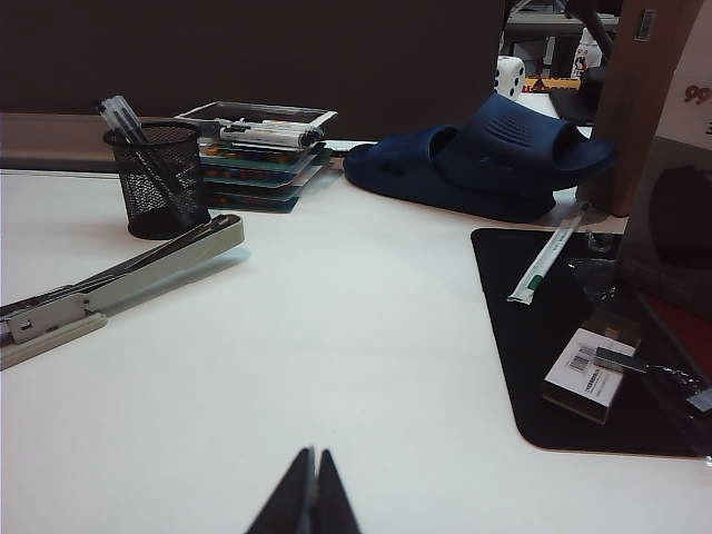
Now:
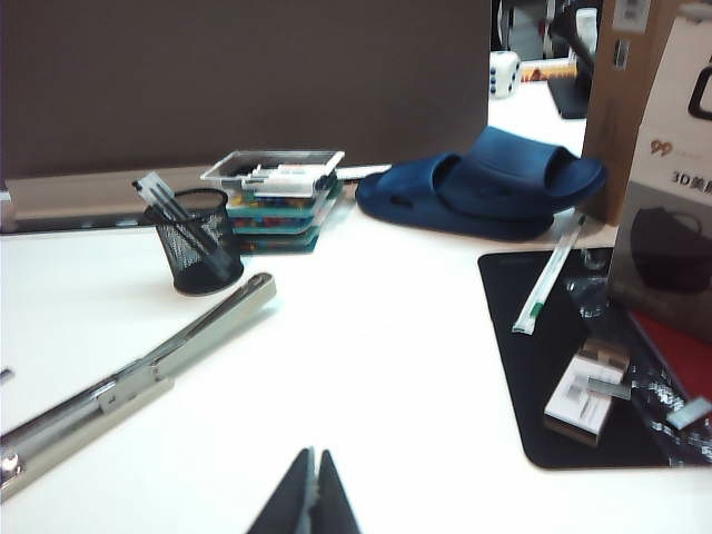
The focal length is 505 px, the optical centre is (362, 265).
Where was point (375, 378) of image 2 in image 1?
[346, 335]
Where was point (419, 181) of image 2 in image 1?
[414, 149]
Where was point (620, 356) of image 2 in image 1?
[631, 332]
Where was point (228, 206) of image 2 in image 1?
[202, 154]
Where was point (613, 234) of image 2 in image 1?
[620, 223]
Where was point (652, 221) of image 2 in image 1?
[678, 180]
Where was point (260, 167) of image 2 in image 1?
[243, 120]
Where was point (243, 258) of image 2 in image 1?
[211, 210]
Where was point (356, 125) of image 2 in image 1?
[352, 92]
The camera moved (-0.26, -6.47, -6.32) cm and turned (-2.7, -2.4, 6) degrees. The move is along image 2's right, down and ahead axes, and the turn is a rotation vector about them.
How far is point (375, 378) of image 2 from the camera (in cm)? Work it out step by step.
Match in image 1: (346, 335)
Lens distortion: small
Without the rotation = (346, 335) rotated by (2.7, 2.4, -6) degrees = (373, 311)
Disparity in y = 311 - 378 = -67 px
Pixels from centre = 311 - 265 = 46 px
Depth = (focal length · move down - pixels from centre · move ahead) / disparity = (505 · (-6.47) - 46 · (-6.32)) / (-67) = (-3267.35 - (-290.72)) / (-67) = -2976.63 / (-67) = 44.4 cm
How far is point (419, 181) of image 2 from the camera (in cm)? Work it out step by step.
Match in image 1: (414, 149)
Lens distortion: small
Without the rotation = (414, 149) rotated by (2.7, 2.4, -6) degrees = (422, 117)
Disparity in y = 117 - 181 = -64 px
Pixels from centre = 117 - 265 = -148 px
Depth = (focal length · move down - pixels from centre · move ahead) / disparity = (505 · (-6.47) - (-148) · (-6.32)) / (-64) = (-3267.35 - 935.36) / (-64) = -4202.71 / (-64) = 65.7 cm
